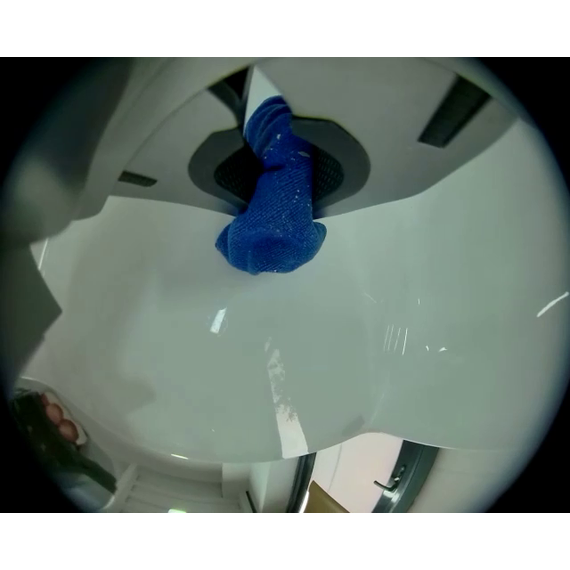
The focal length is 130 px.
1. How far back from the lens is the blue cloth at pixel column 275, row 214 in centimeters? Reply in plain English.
Along the camera's viewing axis, the blue cloth at pixel column 275, row 214 is 7 cm out.
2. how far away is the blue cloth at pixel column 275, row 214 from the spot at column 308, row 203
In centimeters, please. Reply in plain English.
Measured in 3D, the distance from the spot at column 308, row 203 to the blue cloth at pixel column 275, row 214 is 2 cm.
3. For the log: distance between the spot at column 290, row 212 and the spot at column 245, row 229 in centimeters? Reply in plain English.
The direct distance between the spot at column 290, row 212 and the spot at column 245, row 229 works out to 3 cm.
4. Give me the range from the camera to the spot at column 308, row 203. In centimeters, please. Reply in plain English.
Relative to the camera, the spot at column 308, row 203 sits at a depth of 7 cm.
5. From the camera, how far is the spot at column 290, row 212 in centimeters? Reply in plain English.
The distance between the lens and the spot at column 290, row 212 is 7 cm.
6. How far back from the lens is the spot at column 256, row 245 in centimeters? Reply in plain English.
The distance between the lens and the spot at column 256, row 245 is 9 cm.
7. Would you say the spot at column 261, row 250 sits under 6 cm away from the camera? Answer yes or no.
No
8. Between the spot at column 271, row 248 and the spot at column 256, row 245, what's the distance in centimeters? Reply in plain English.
The segment joining the spot at column 271, row 248 and the spot at column 256, row 245 has a length of 1 cm.
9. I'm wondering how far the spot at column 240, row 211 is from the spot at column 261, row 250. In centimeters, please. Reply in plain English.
The spot at column 240, row 211 lies at a distance from the spot at column 261, row 250 of about 3 cm.
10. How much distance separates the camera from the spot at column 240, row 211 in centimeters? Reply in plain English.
From the lens, the spot at column 240, row 211 is about 8 cm away.
